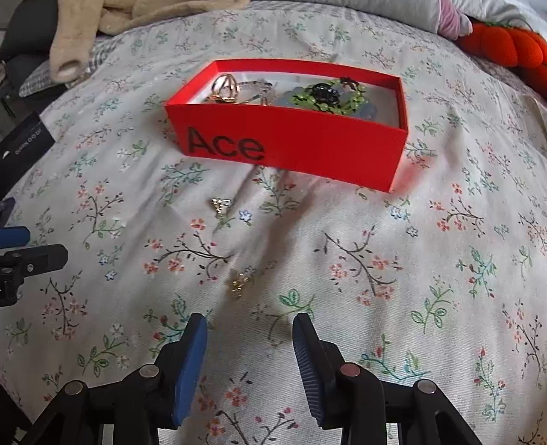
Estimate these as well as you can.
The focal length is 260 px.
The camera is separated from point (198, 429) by 9.7 cm.
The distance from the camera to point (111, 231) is 18.0 cm.
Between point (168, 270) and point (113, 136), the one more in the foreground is point (168, 270).
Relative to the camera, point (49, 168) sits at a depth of 23.4 cm.
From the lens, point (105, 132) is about 25.8 cm away.
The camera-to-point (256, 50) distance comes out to 40.7 cm.
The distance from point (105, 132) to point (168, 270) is 22.0 cm.
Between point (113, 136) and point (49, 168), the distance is 9.9 cm.
